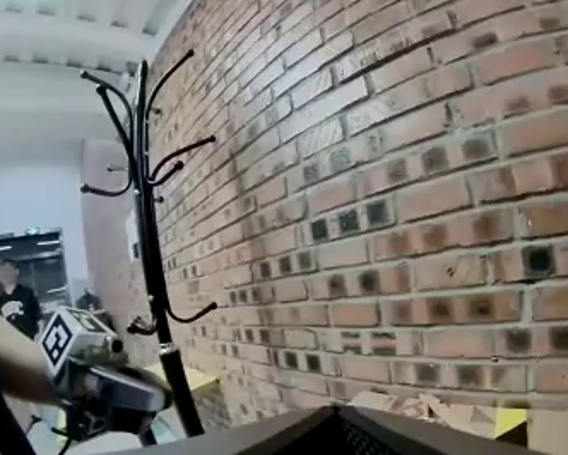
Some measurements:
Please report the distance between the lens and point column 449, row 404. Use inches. I'd say 12 inches.
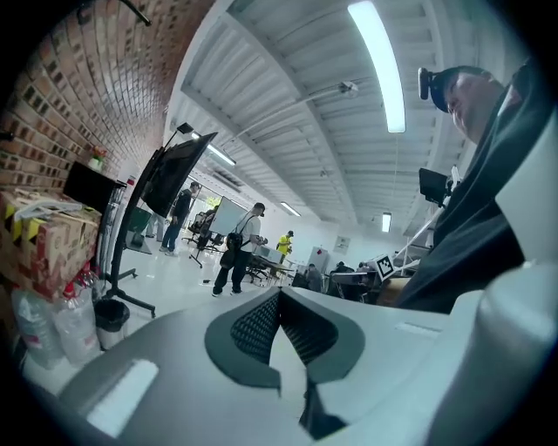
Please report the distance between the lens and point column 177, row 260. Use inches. I'd say 89 inches.
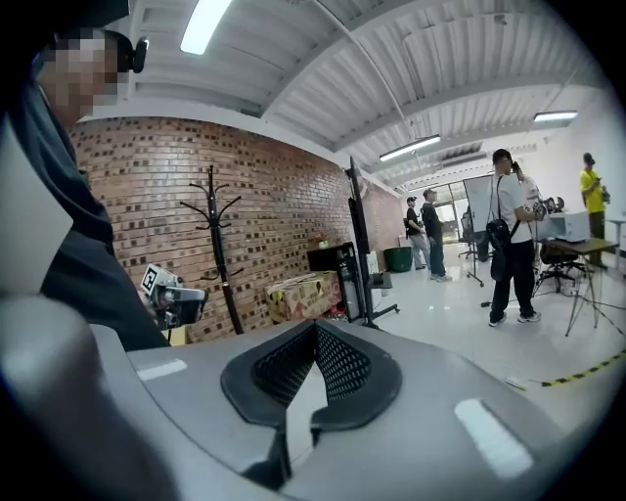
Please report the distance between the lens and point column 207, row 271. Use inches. I'd say 38 inches.
